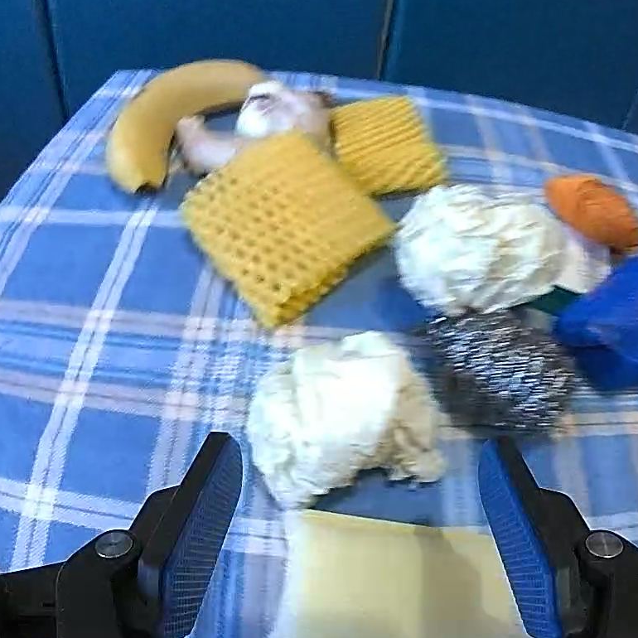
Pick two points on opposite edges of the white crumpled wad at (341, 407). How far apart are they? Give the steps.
True span ≈ 4.4 cm
Endpoints: (327, 342), (357, 475)
Span in the image = √((357 − 327)² + (475 − 342)²) = 136 px
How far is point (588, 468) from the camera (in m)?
0.188
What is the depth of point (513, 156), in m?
0.324
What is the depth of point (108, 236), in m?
0.236
